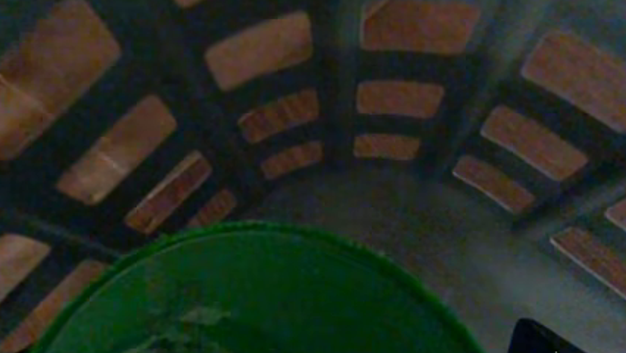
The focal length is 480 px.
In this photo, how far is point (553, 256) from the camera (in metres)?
0.125

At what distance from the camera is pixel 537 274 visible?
0.129 metres

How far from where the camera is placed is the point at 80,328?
63 mm

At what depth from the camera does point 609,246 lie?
109mm

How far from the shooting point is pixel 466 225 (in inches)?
5.16
